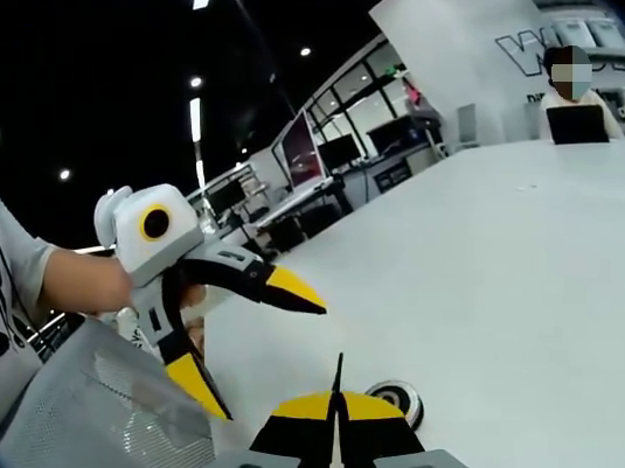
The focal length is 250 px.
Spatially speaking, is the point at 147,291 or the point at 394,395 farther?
the point at 147,291

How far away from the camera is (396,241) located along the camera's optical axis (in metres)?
0.374

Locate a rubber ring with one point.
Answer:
(338, 382)

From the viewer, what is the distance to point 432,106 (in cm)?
202.6

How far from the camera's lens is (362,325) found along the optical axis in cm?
23.1

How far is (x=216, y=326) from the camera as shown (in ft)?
1.385

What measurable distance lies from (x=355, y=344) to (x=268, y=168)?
17.045ft

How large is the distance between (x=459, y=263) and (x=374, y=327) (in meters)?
0.122

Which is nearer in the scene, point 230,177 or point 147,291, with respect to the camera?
point 147,291

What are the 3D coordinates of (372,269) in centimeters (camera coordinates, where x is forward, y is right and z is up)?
(33.2, 8.2, -4.8)

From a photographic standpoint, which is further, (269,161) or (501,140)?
(269,161)

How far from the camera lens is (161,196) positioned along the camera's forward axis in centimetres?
17.2

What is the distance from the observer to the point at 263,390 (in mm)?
206

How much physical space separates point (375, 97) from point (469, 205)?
3.578 metres

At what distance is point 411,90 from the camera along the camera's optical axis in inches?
79.49

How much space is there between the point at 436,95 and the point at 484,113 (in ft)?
1.673

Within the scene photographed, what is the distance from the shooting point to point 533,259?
0.173 meters

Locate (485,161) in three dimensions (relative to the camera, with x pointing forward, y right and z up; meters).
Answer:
(0.577, 0.495, 0.235)
